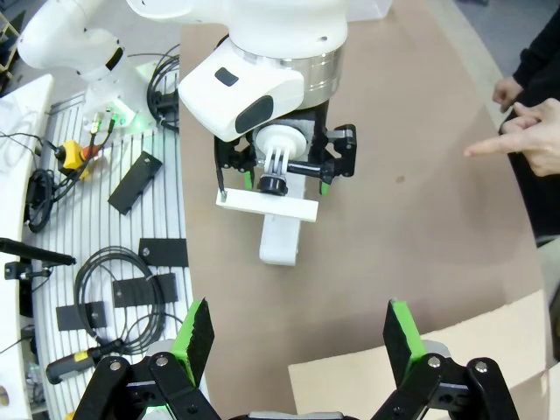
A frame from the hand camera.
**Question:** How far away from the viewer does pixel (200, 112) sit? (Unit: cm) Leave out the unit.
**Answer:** 20.4

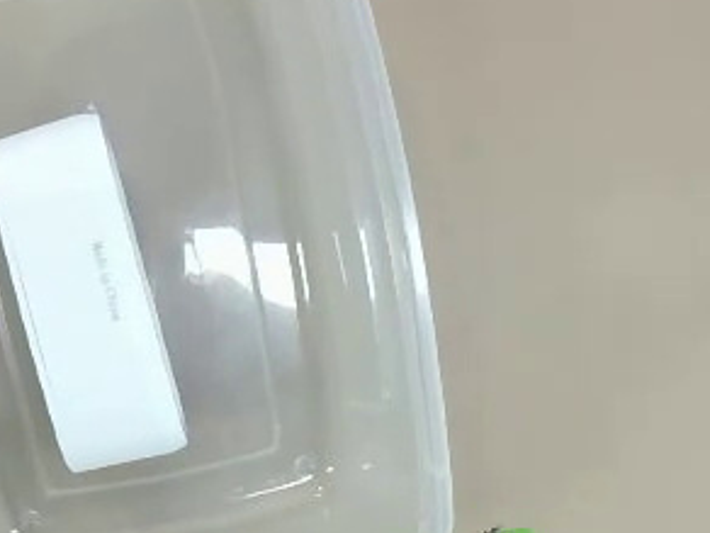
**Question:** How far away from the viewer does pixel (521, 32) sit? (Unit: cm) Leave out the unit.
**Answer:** 43.5

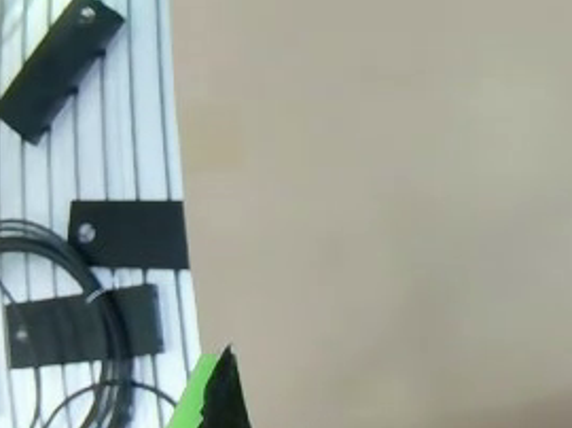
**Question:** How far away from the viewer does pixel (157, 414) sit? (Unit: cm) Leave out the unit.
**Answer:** 64.0

